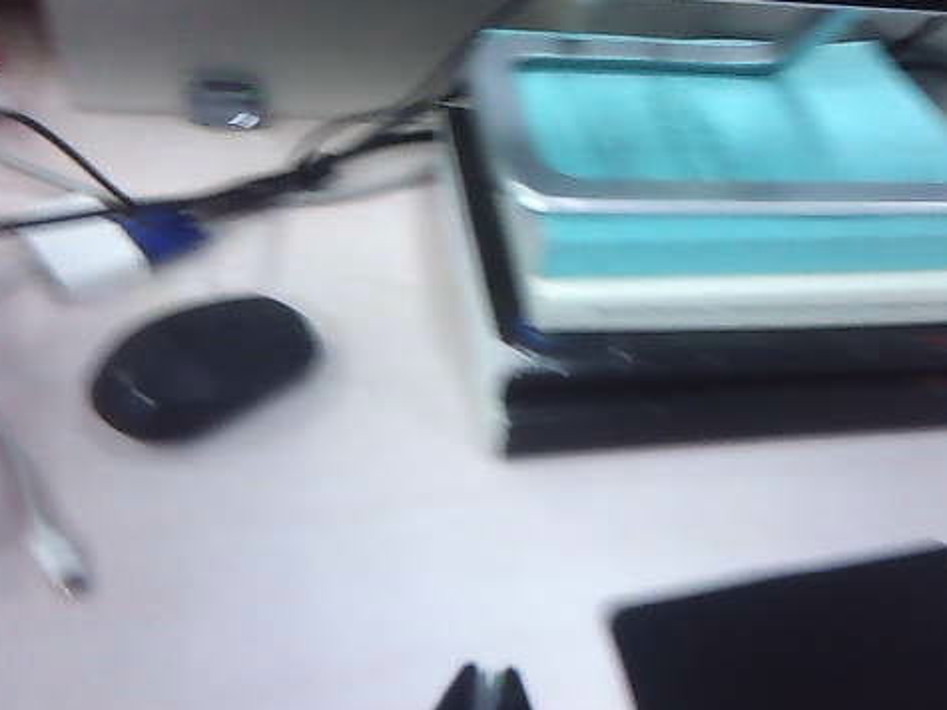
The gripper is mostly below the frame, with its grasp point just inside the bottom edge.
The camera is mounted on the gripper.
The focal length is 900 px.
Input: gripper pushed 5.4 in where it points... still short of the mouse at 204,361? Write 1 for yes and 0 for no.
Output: 1
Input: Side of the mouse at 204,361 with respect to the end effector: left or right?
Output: Left
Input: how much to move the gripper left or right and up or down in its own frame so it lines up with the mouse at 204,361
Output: 6.1 in to the left / 5.0 in down
